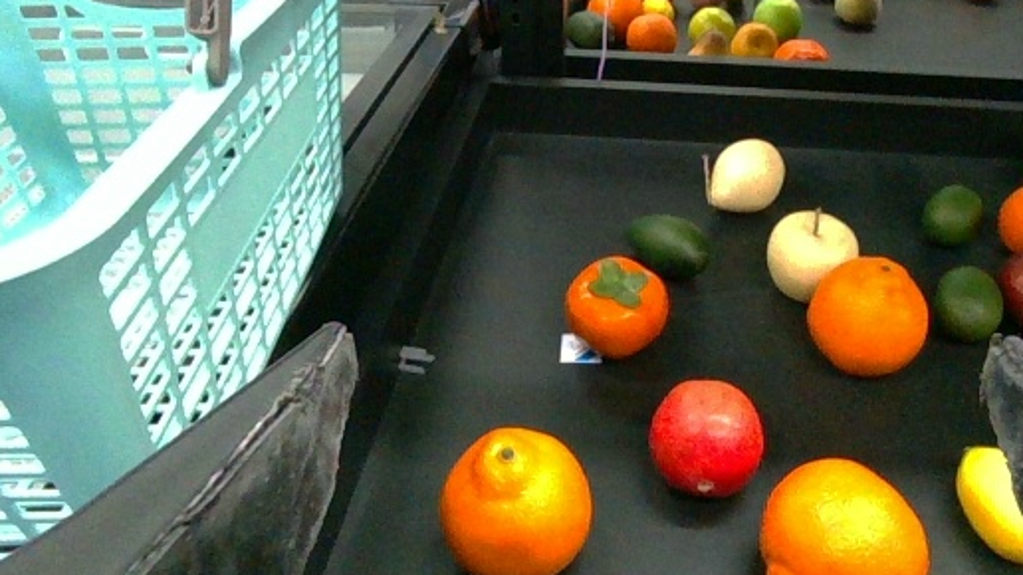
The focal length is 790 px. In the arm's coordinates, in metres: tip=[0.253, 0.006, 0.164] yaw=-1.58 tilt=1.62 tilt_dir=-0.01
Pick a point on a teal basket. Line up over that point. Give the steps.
Teal basket: pixel (145, 161)
Spot straight below the gripper: below the image
Offset right in the image ≈ -0.163 m
Offset up in the image ≈ 0.165 m
Image right, in the arm's axes = (cos(yaw), sin(yaw)) = (cos(-1.58), sin(-1.58)) = (-0.009, -1.000)
Image up, in the arm's axes = (-sin(yaw), cos(yaw)) = (1.000, -0.009)
Move = offset right × image right + offset up × image up = -0.163 × (-0.009, -1.000) + 0.165 × (1.000, -0.009) = (0.166, 0.162) m
Goal = tip + move = (0.253, 0.006) + (0.166, 0.162) = (0.419, 0.168) m
Distance to move = √(0.166² + 0.162²) = 0.232 m
Lined up already (within 0.02 m)? 0.232 ≥ 0.02, so no
